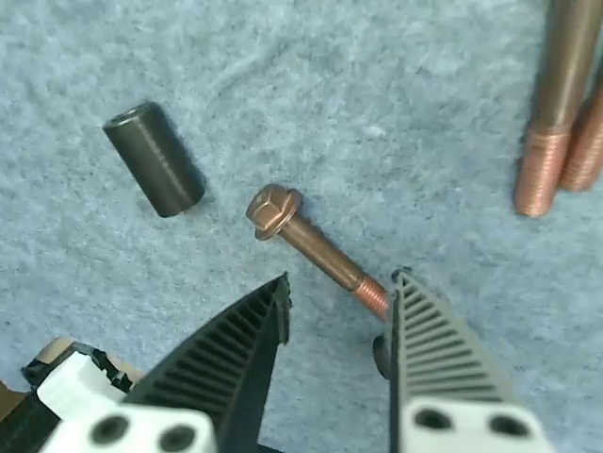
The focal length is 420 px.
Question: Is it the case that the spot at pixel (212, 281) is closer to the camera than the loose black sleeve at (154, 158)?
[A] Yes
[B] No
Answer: B

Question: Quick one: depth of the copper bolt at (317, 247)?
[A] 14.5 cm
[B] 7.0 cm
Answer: A

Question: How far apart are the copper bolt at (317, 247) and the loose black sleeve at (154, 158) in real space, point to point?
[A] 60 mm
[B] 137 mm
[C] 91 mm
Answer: A

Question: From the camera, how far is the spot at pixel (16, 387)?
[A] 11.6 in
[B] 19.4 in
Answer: A

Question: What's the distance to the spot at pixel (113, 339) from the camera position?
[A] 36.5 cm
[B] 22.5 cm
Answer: B

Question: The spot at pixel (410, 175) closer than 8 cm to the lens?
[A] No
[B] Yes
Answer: A

